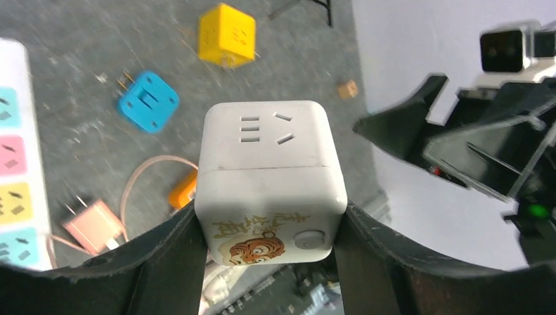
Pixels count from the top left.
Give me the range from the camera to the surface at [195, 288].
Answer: 105 millimetres
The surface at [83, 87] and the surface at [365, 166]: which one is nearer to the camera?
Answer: The surface at [83, 87]
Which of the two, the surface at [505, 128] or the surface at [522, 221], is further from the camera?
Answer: The surface at [522, 221]
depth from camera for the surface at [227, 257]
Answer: 127 millimetres
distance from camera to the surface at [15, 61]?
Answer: 267 millimetres
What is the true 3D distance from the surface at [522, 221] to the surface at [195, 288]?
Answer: 355 millimetres
